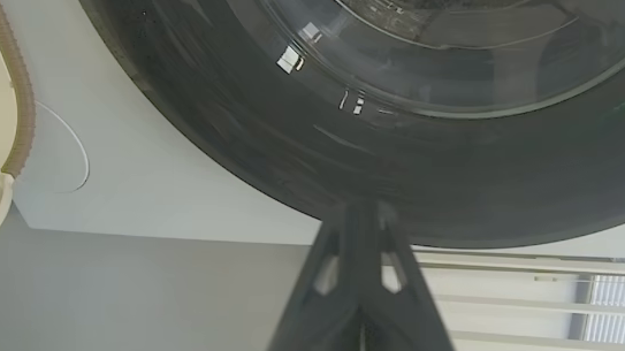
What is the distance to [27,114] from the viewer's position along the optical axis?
0.408 metres

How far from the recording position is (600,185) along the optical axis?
34.5 centimetres

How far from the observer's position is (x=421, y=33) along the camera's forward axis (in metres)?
0.357

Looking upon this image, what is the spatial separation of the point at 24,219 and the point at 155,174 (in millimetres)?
154

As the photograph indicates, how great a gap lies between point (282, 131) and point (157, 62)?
9.1 cm

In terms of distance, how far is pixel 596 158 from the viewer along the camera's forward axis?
0.340 m

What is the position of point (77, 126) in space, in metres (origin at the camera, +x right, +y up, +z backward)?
(-0.186, 0.040, -0.471)

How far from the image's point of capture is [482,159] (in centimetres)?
36.2

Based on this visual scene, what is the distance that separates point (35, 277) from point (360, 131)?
1.321 feet

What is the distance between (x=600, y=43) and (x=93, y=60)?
35.2cm

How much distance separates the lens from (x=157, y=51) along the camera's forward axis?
1.184 ft

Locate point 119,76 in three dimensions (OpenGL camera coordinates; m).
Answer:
(-0.142, 0.074, -0.433)

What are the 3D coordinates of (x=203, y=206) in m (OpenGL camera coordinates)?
(-0.090, -0.026, -0.495)

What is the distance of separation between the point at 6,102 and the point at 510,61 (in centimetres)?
34.2

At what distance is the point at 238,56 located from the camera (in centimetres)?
35.4

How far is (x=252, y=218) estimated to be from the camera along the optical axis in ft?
1.616

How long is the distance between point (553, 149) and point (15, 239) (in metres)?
0.493

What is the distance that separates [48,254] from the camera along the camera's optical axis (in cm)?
61.7
